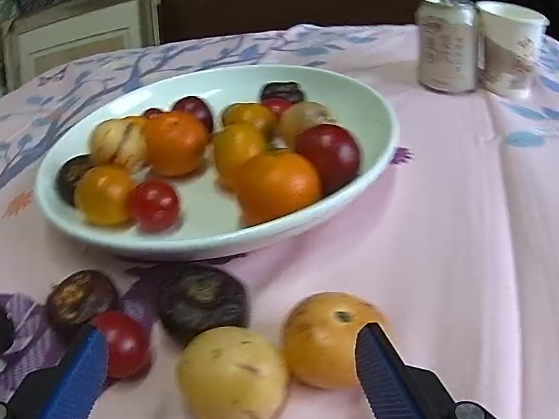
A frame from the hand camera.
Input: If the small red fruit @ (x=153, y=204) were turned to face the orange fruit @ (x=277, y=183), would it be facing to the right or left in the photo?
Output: right
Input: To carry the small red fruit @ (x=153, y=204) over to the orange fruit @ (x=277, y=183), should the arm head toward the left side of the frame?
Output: no
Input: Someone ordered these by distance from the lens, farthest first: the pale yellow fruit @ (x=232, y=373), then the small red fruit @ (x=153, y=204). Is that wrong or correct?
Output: wrong
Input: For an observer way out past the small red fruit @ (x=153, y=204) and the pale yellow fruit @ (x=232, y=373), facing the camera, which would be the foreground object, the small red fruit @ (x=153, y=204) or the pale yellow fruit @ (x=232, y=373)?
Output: the small red fruit
